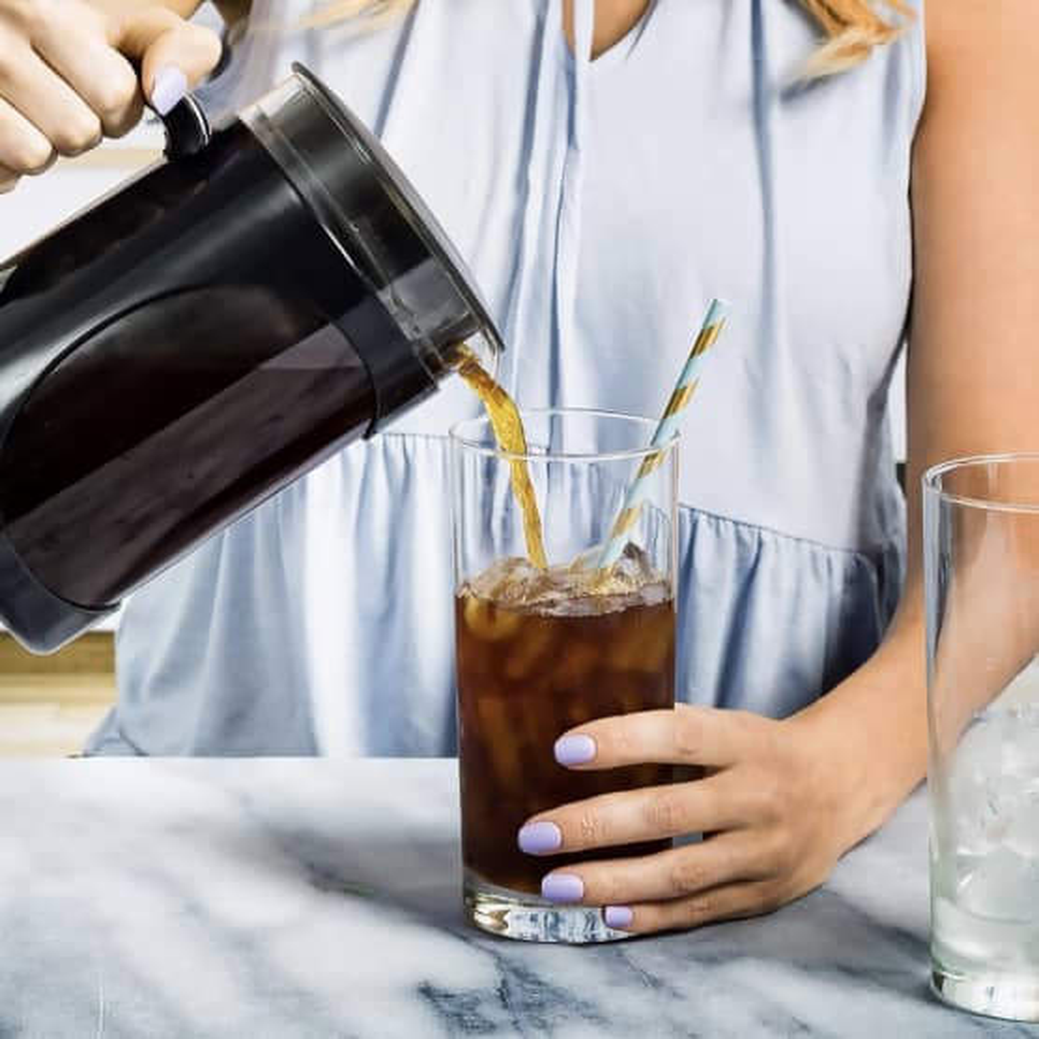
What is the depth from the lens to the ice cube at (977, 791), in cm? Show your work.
Edge pixels: (980, 718), (982, 849)
Real size parallel to the image plane ≈ 3.6 cm
Size in the image = √((982 − 980)² + (849 − 718)²) = 131 px
Focal length ≈ 2560 px
Distance = focal length × real size ÷ size in the image = 2560 × 3.6 ÷ 131 = 70.4 cm
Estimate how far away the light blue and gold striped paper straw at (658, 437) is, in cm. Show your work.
Edge pixels: (723, 302), (604, 569)
Real size parallel to the image plane ≈ 8.5 cm
Size in the image = √((723 − 604)² + (569 − 302)²) = 292 px
Distance = focal length × real size ÷ size in the image = 2560 × 8.5 ÷ 292 = 74.5 cm
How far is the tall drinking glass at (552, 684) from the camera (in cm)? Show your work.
Edge pixels: (562, 410), (562, 944)
Real size parallel to the image plane ≈ 15.6 cm
Size in the image = 944 − 410 = 534 px
Distance = focal length × real size ÷ size in the image = 2560 × 15.6 ÷ 534 = 74.8 cm
